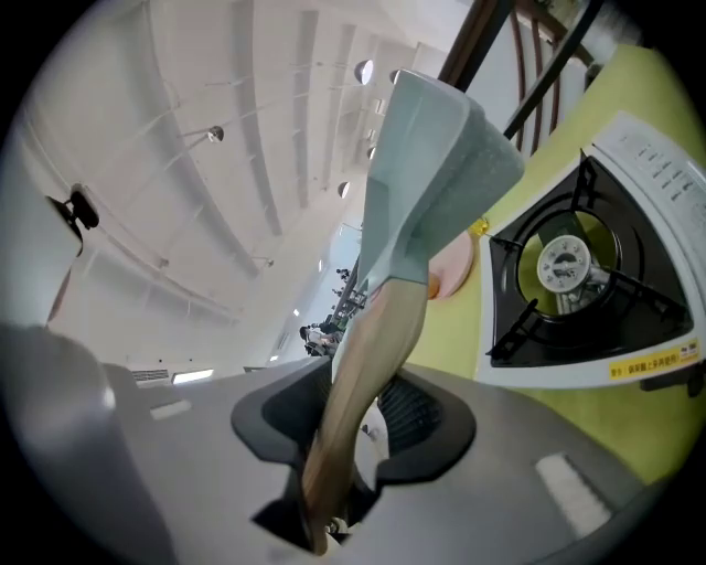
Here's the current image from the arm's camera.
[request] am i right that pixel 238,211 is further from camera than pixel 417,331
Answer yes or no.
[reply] yes
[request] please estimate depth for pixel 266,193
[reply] about 11.6 ft
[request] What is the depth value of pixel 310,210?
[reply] about 17.4 ft
